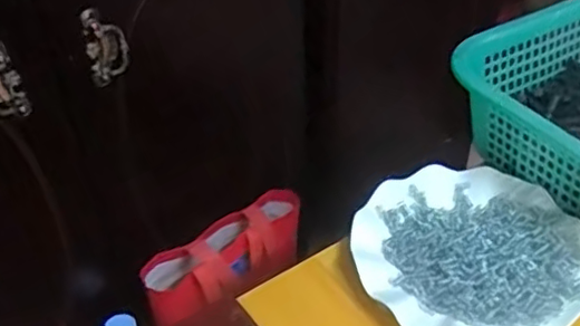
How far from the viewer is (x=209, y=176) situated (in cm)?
95.6

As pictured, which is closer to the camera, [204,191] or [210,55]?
[210,55]

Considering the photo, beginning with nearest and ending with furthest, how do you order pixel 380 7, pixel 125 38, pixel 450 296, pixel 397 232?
pixel 450 296, pixel 397 232, pixel 125 38, pixel 380 7

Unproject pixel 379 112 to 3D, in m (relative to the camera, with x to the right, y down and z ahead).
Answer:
(0.142, -0.080, 1.065)

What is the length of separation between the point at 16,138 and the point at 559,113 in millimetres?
569

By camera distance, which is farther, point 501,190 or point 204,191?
point 204,191

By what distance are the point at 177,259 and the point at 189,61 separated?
26.6cm

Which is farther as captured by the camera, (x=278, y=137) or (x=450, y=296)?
(x=278, y=137)

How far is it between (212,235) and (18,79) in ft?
1.209

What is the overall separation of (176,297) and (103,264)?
0.118 metres

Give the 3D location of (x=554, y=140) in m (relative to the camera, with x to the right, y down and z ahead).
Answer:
(0.214, -0.019, 0.538)

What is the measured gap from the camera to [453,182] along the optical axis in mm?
583

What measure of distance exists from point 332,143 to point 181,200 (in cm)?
25.6

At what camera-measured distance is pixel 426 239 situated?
0.527 m

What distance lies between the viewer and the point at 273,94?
937 mm

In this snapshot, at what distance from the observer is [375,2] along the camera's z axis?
3.033ft

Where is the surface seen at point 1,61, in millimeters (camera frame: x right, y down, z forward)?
(-282, -98, 671)

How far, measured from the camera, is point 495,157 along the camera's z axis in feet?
1.963

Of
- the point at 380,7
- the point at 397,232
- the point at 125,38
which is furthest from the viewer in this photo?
the point at 380,7

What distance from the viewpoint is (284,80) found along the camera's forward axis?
93.2 cm

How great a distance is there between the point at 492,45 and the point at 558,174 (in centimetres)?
14.0

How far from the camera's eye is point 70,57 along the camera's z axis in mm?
711

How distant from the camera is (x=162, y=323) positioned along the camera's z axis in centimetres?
91.1
